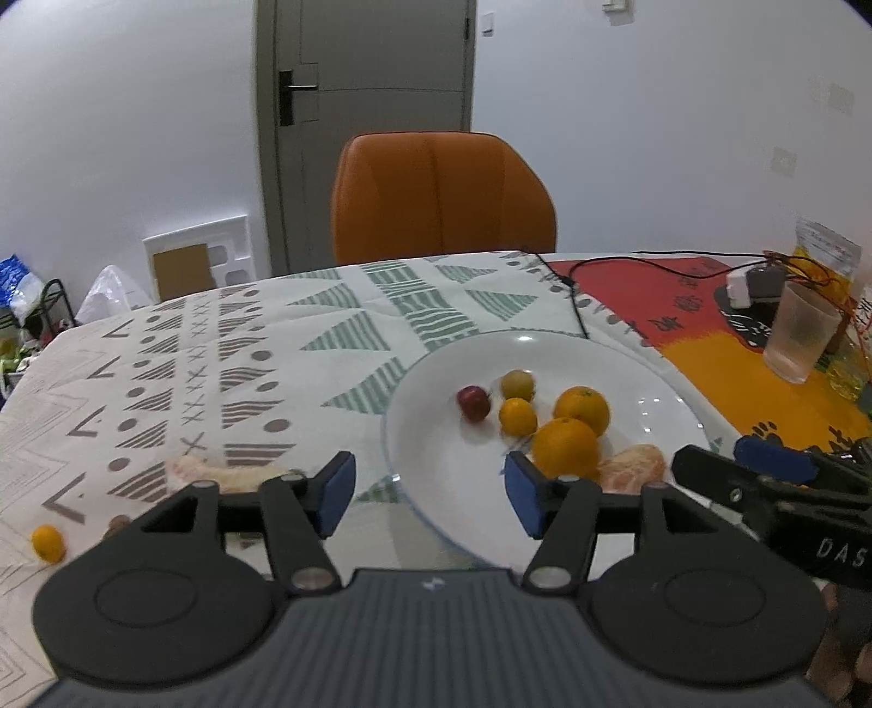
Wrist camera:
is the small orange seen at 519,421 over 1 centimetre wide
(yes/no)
yes

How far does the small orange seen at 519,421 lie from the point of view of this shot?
251 millimetres

